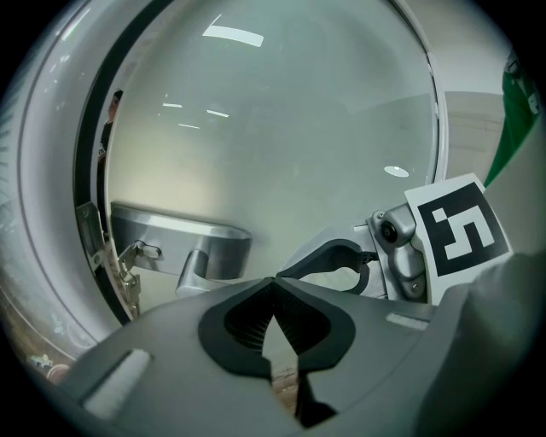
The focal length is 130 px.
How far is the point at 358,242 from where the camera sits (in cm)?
10.6

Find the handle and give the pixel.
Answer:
[183,244]

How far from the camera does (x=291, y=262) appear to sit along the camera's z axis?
0.118 meters

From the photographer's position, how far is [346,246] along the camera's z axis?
0.111 metres

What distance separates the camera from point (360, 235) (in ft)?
0.354
